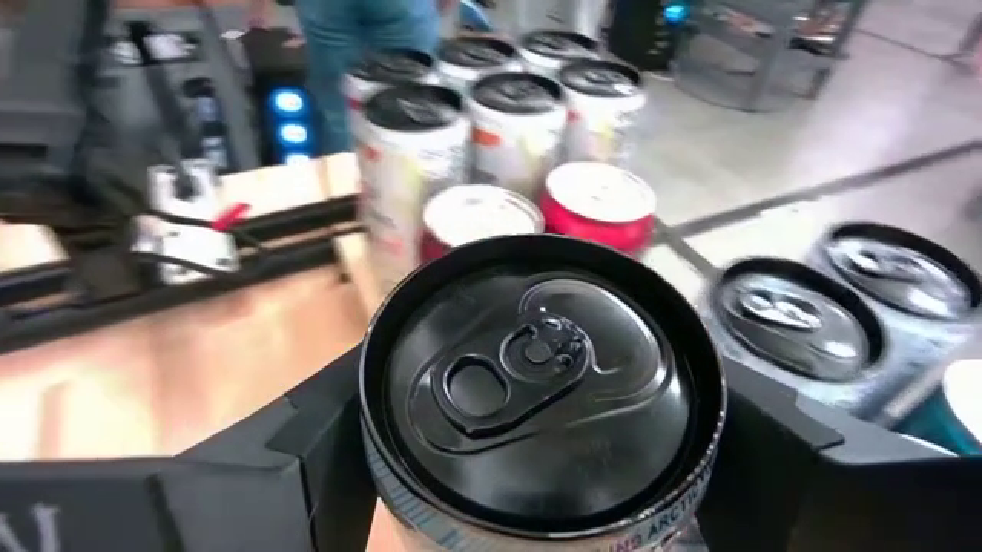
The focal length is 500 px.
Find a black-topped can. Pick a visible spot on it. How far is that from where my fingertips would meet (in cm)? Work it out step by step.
Where the fingertips would meet: pixel (536, 357), depth ≈ 10.9 cm
Black-topped can: pixel (543, 390), depth ≈ 7.7 cm
Ahead = object depth - fingertip depth = 7.7 - 10.9 = -3.2 cm
Right of the fingertips ≈ -0.2 cm
Down from the fingertips ≈ 0.0 cm
Straight-line distance = √(ahead² + right² + down²) = √((-3.2)² + (-0.2)² + 0.0²) = 3.2 cm
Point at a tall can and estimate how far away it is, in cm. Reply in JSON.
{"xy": [602, 83], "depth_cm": 30.1}
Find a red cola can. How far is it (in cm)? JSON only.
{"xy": [476, 212], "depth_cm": 24.6}
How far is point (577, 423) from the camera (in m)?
0.074
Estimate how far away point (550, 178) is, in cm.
27.4
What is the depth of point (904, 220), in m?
2.093
